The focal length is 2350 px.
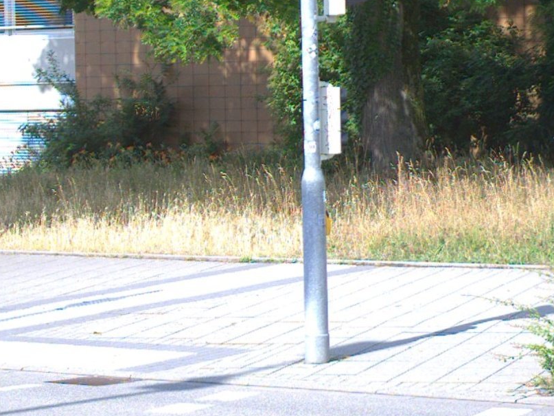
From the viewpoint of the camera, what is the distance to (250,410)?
45.3 feet

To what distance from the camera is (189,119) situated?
4124cm

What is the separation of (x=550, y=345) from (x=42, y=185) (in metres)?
17.6

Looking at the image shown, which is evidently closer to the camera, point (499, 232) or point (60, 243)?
point (499, 232)

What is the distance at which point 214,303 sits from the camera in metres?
19.8

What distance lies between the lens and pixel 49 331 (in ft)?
60.5

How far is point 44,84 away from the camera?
42.7 m

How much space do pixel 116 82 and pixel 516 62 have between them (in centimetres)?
908

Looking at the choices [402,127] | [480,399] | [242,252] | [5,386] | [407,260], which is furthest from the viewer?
[402,127]

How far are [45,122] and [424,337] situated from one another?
26.1m

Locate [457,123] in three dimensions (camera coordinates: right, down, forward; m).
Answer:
(2.79, -1.30, 36.42)

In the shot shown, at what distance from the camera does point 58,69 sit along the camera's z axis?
4261 centimetres

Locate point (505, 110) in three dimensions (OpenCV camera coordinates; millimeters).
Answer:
(3585, -1519, 36917)

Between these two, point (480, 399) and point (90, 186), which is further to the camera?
point (90, 186)

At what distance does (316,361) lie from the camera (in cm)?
1613

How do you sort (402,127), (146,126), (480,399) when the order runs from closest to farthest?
1. (480,399)
2. (402,127)
3. (146,126)

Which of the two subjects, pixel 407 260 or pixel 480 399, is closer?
pixel 480 399

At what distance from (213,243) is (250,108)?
16.2 metres

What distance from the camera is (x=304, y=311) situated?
18887mm

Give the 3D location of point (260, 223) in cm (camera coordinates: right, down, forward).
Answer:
(-18, 16, 2551)

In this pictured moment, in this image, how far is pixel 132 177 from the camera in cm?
3336

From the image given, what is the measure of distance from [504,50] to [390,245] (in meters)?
15.2

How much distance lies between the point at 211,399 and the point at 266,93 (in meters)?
26.4
